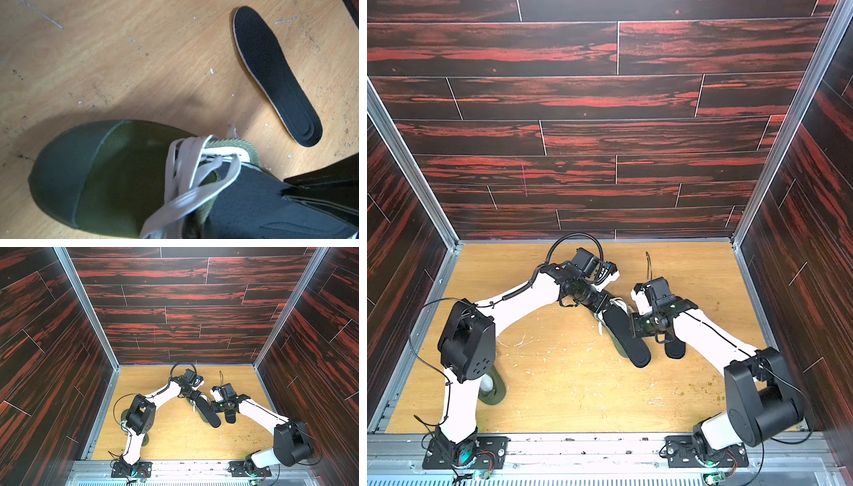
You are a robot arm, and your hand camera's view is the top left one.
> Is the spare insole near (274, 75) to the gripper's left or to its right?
Should be right.
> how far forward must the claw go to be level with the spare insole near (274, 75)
Approximately 196 mm.
